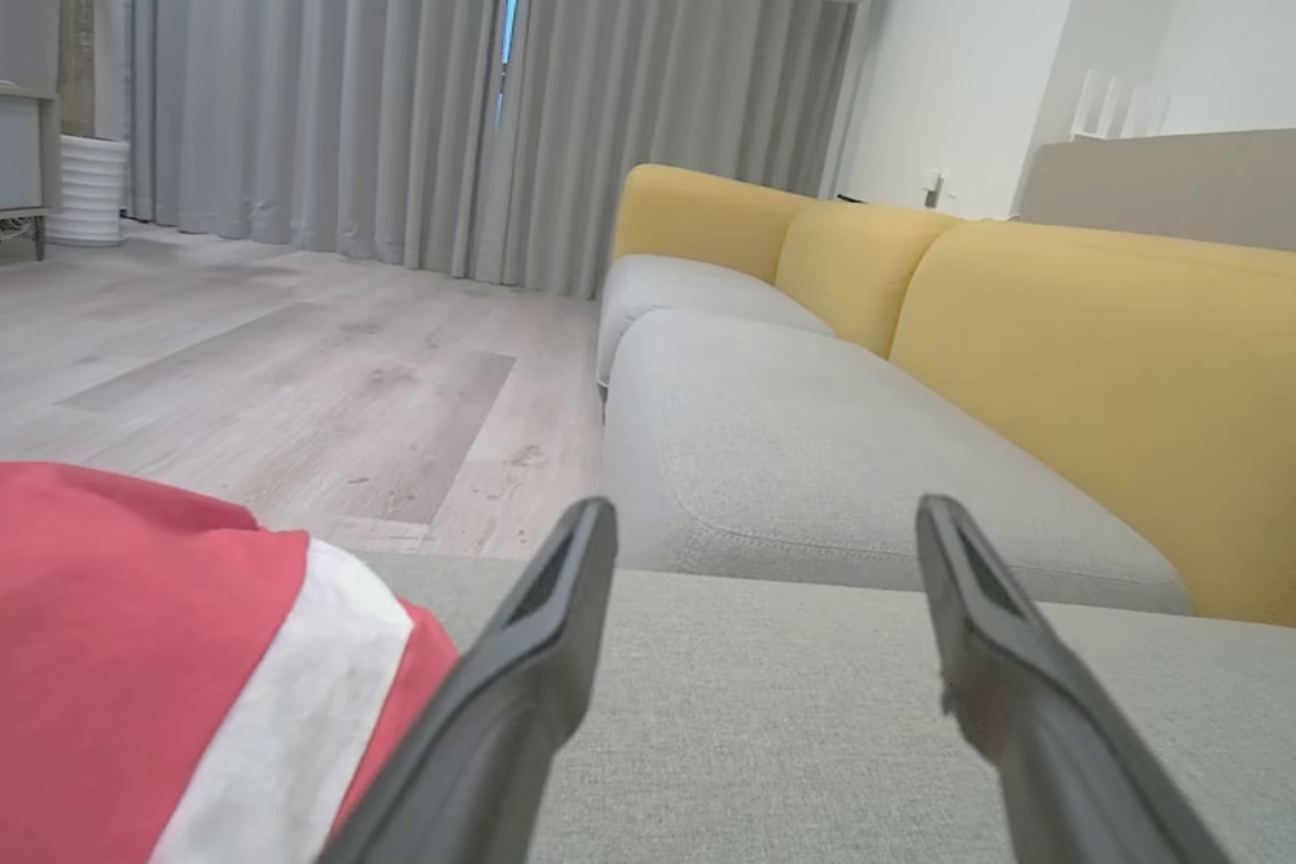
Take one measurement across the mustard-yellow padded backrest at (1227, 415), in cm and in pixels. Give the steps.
Physical size ~ 40.3 cm
Edge pixels: (1189, 589), (1264, 251)
Size in pixels = sqrt((1264 - 1189)**2 + (589 - 251)**2) = 346 px
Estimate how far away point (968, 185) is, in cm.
211.7
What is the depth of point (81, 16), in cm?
228.5
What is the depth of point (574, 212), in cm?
341.3
